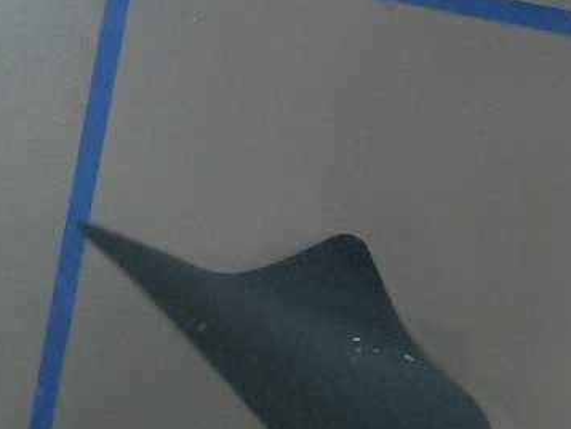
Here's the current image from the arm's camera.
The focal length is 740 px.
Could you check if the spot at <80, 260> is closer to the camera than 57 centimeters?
yes
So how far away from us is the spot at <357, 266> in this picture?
about 30.8 centimeters
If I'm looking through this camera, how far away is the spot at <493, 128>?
about 30.4 centimeters
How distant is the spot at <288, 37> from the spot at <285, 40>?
about 0.2 centimeters
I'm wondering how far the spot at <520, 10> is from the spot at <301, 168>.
about 11.0 centimeters
